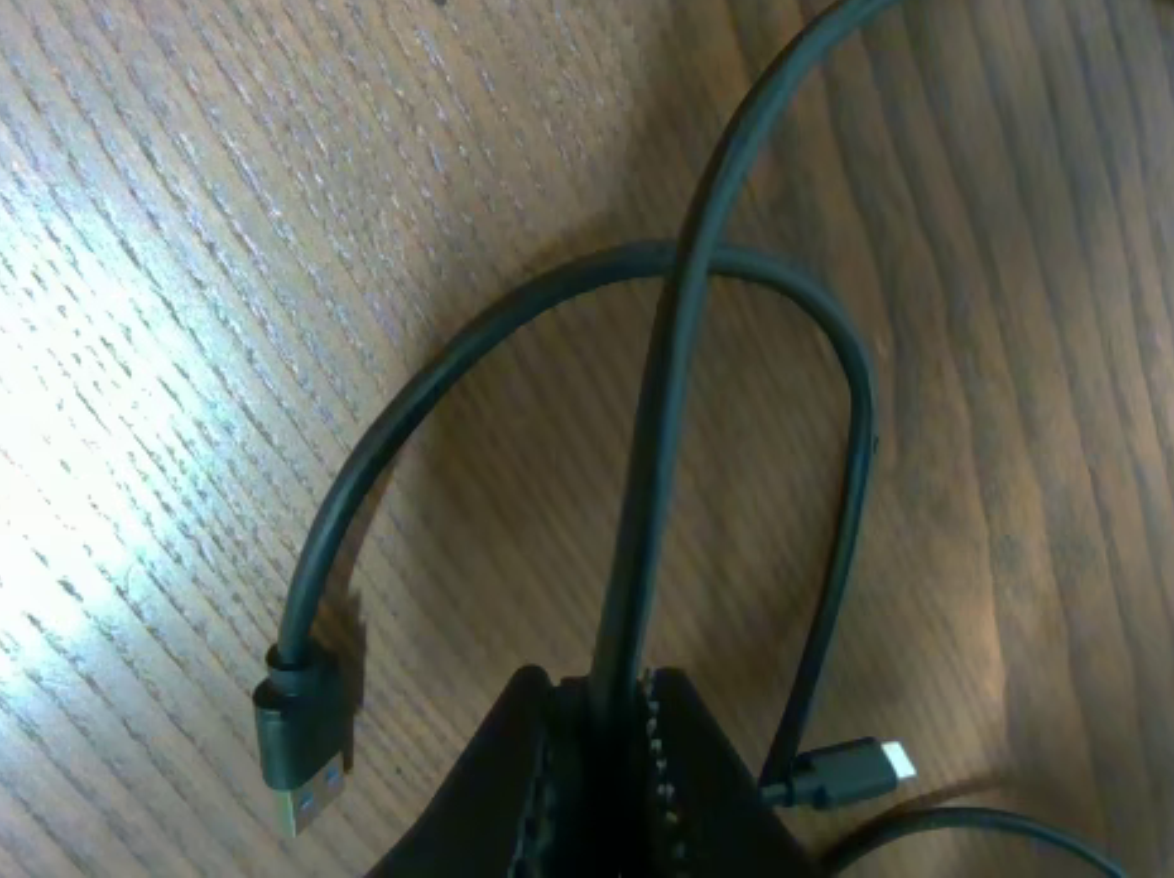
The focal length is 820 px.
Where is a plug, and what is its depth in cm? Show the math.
Position in the image: (301, 700)
Opposite edges: (258, 743), (346, 732)
Span in pixels = sqrt((346 - 258)^2 + (743 - 732)^2) = 89 px
True span ≈ 1.4 cm
Distance = focal length * true span / span in pixels = 820 * 1.4 / 89 = 12.9 cm
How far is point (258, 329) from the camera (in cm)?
12.5
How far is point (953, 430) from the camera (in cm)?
16.6
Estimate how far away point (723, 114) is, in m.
0.137
